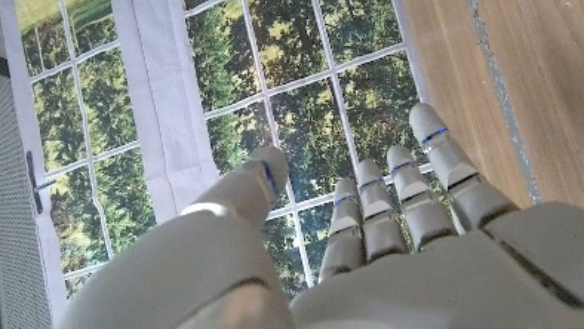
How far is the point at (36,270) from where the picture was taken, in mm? It's about 1375 millimetres away.
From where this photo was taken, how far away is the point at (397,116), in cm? The camera is 52.6 centimetres from the point at (397,116).
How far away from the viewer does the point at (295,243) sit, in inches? Looks like 22.4 inches.
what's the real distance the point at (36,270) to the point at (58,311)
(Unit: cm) The distance is about 81.4 centimetres.
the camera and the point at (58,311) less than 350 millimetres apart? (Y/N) N
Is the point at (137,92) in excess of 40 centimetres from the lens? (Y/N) Y
